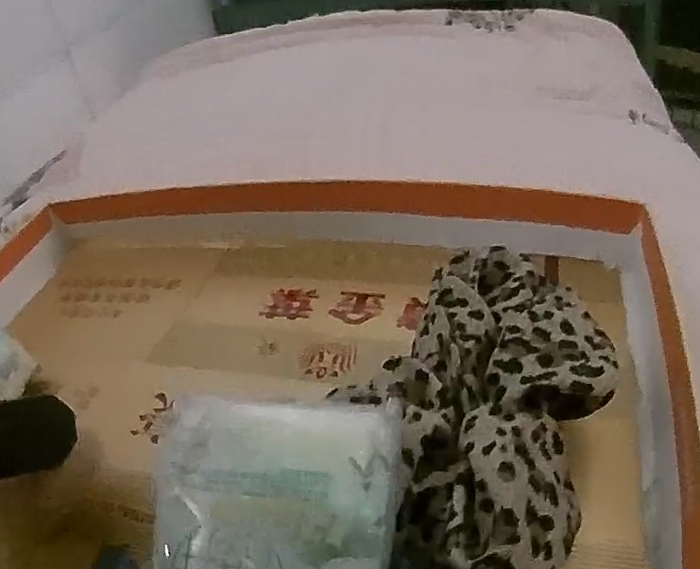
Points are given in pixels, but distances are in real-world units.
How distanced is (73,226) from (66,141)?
1.058 feet

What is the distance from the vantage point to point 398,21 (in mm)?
574

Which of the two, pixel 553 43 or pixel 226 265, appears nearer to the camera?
pixel 226 265

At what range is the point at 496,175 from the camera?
31.2cm

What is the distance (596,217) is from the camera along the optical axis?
0.727 feet

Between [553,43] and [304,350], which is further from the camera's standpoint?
[553,43]

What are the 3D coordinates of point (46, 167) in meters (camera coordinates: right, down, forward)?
(-0.258, -0.113, 0.457)

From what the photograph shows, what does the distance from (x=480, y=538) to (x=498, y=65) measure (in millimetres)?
440

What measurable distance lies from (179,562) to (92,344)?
147 millimetres

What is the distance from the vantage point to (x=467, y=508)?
117mm

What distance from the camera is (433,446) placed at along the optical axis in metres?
0.138

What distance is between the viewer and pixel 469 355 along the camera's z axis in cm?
16.0

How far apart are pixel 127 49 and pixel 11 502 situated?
0.677 metres

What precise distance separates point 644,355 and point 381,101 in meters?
0.301

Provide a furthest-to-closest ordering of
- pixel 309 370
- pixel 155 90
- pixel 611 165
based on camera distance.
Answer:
1. pixel 155 90
2. pixel 611 165
3. pixel 309 370

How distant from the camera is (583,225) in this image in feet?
0.740

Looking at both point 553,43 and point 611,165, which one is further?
point 553,43

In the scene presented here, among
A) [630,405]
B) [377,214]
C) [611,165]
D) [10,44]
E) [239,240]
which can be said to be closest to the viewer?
[630,405]

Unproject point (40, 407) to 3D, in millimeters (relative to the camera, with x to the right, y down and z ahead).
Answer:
(-76, 28, 128)

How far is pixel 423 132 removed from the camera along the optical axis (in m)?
0.370

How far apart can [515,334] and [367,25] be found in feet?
1.678

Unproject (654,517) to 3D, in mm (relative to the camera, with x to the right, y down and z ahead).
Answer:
(85, 58, 134)

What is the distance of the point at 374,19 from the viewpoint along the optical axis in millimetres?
578
